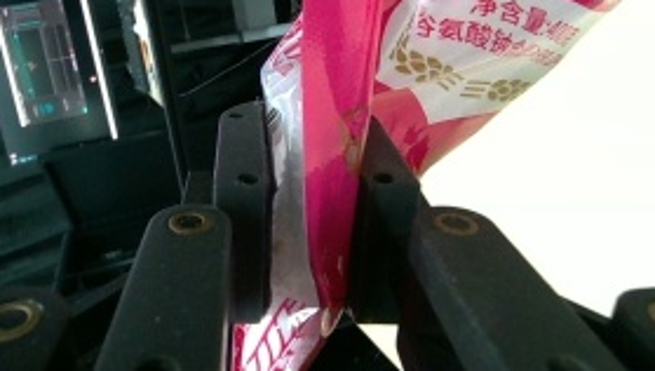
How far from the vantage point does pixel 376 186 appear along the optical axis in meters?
0.09

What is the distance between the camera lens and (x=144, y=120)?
1641 mm

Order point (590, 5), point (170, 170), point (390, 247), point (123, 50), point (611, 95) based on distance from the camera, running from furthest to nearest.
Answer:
point (170, 170)
point (123, 50)
point (611, 95)
point (590, 5)
point (390, 247)

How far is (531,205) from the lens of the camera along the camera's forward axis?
1.121ft

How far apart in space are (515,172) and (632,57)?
0.354ft

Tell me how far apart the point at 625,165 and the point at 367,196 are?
23.5cm

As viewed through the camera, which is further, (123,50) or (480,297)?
(123,50)

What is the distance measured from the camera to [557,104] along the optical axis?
0.990 ft

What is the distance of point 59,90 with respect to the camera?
1.49 meters

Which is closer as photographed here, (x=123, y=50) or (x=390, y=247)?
(x=390, y=247)

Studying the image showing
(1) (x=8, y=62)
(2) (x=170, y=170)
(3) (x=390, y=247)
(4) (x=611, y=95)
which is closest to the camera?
(3) (x=390, y=247)

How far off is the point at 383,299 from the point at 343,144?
27 millimetres

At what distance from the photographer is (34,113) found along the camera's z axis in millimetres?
1482

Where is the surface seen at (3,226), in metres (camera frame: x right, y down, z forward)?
(-1.246, 0.163, 1.832)

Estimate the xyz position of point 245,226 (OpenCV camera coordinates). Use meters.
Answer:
(-0.014, 0.007, 0.082)

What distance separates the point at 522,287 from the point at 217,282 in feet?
0.12

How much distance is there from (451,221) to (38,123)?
1705 millimetres

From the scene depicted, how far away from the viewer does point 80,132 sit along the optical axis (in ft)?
5.08

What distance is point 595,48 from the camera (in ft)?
0.89

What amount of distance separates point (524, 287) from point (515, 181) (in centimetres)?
29.9

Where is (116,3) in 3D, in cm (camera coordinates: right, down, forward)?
(-67.7, -58.3, 152.8)

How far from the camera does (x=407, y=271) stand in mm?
81

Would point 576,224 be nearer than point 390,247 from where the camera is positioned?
No
